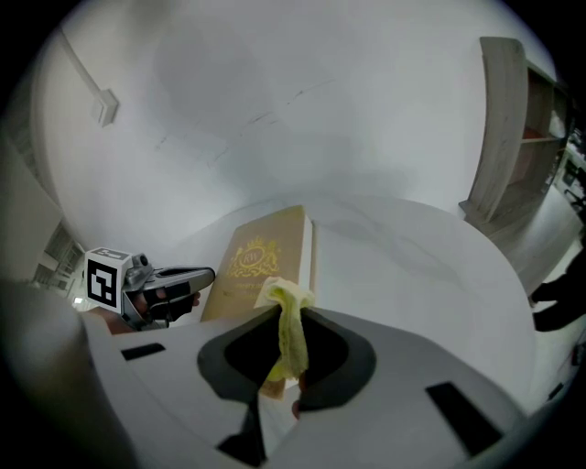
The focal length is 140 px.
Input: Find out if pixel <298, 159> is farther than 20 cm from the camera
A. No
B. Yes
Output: B
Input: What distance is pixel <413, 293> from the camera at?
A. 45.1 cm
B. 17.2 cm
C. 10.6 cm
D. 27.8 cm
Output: C
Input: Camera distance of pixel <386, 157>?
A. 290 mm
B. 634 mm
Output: A
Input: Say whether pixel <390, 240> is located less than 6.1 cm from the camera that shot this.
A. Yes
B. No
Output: B
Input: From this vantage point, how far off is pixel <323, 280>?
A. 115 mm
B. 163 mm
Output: B
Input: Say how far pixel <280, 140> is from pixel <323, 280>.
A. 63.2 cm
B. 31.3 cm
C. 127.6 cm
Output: B
